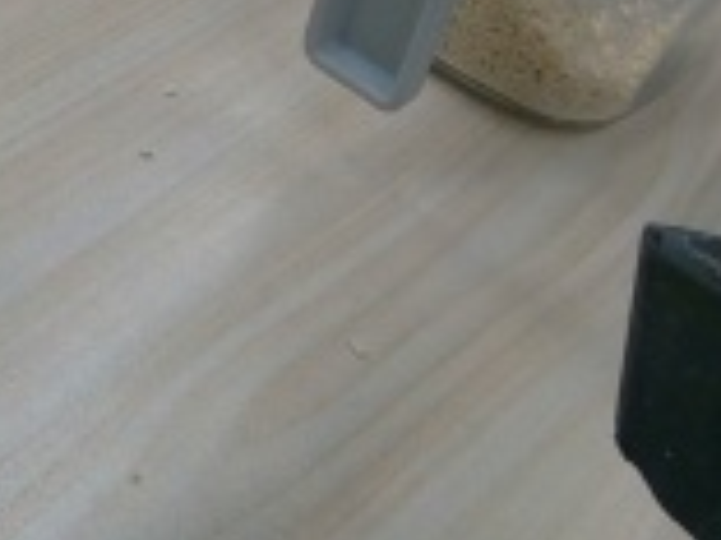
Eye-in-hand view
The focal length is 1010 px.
As for the point at (556,260) and the point at (455,445), the farther away is the point at (556,260).
The point at (593,440) and the point at (556,260) sit about 3.5 centimeters from each other.
Measured from the camera, the point at (321,408) is 16.3 centimeters away.
The point at (593,440) lies at roughly 17.2 centimeters from the camera.
